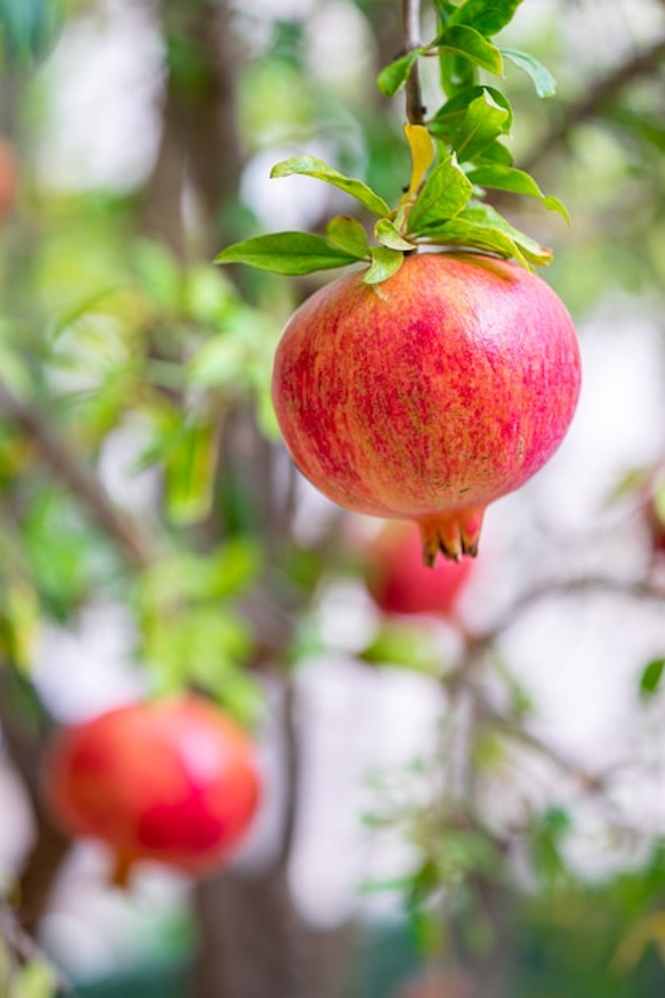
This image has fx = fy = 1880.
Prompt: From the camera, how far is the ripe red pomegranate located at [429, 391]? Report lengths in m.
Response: 0.517

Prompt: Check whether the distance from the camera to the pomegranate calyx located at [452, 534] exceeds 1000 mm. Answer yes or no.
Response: No.

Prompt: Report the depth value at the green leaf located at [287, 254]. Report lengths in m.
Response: 0.561

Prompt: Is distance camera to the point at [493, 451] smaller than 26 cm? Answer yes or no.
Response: No.

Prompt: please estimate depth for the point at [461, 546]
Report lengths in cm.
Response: 58.1

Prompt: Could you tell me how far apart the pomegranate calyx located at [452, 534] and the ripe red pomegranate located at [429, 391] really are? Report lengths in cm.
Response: 7.3

